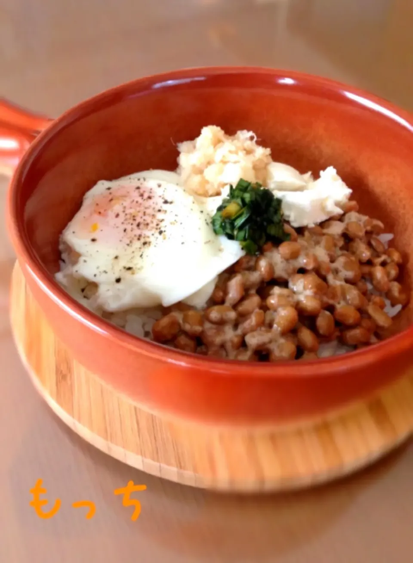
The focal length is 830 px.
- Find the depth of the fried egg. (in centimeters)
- 34.7 cm
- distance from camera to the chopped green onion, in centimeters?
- 33.4 cm
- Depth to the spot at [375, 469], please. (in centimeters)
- 30.0 cm
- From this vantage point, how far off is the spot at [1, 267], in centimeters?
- 37.0 cm
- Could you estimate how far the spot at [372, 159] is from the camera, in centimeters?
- 36.5 cm
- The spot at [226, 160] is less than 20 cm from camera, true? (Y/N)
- N
